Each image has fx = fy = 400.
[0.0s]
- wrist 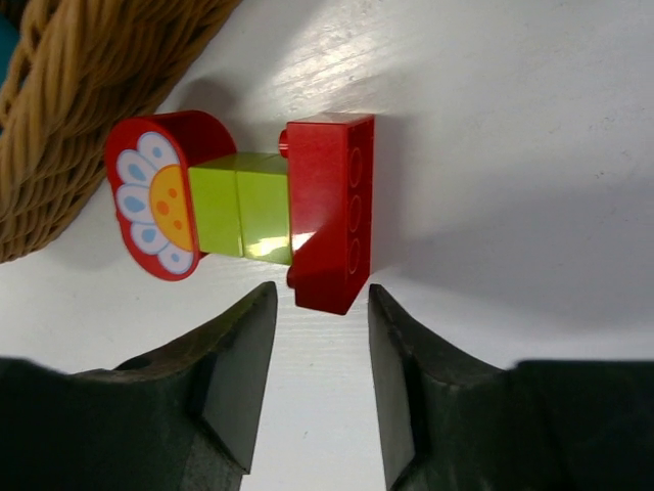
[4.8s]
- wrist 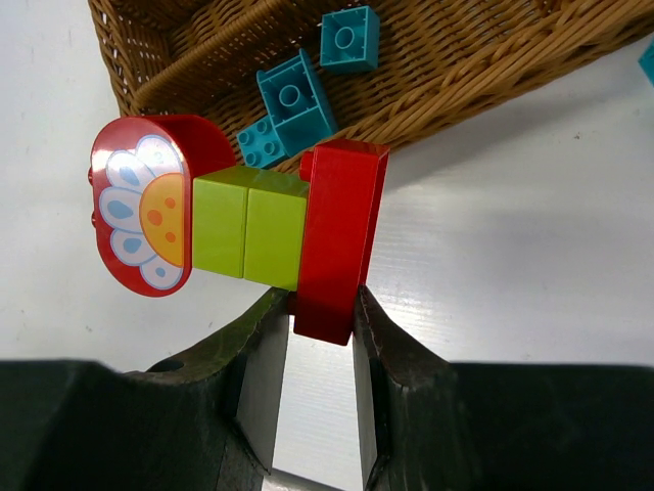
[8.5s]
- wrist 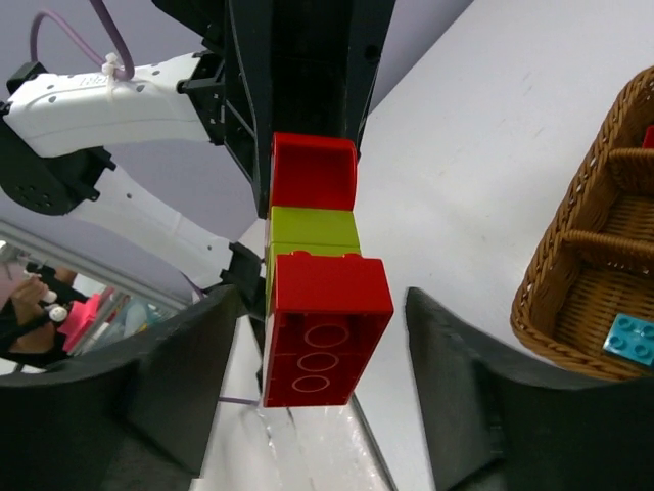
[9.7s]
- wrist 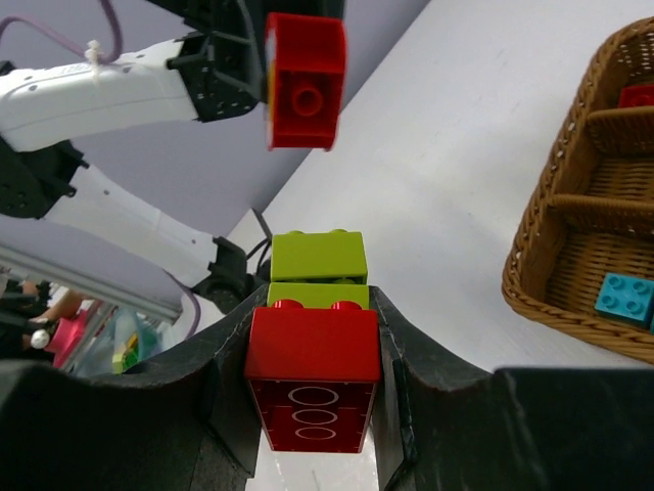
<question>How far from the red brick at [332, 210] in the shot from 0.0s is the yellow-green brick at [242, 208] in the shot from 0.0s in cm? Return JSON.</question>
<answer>{"estimate_cm": 3.2}</answer>
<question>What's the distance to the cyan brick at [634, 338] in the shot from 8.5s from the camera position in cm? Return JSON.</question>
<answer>{"estimate_cm": 29.7}</answer>
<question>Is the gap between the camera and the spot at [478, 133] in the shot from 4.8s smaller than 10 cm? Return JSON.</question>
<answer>{"estimate": false}</answer>
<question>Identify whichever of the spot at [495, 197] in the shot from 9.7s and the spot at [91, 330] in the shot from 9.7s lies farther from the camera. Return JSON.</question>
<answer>{"estimate": "spot at [91, 330] in the shot from 9.7s"}</answer>
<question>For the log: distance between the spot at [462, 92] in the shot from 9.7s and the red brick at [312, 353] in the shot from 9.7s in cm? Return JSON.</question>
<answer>{"estimate_cm": 57.3}</answer>
